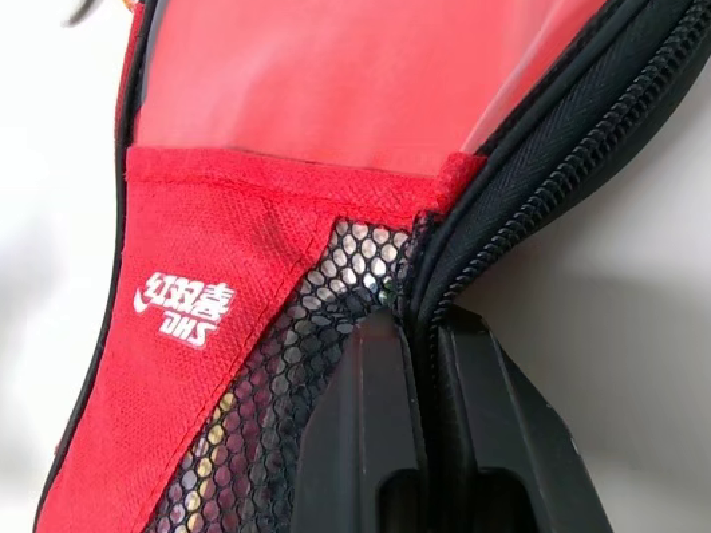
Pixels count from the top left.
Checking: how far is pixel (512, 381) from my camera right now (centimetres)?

6.9 cm

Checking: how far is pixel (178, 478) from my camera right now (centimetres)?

11.3 cm

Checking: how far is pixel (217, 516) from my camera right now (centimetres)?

10.4 cm

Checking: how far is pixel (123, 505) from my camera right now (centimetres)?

12.1 cm

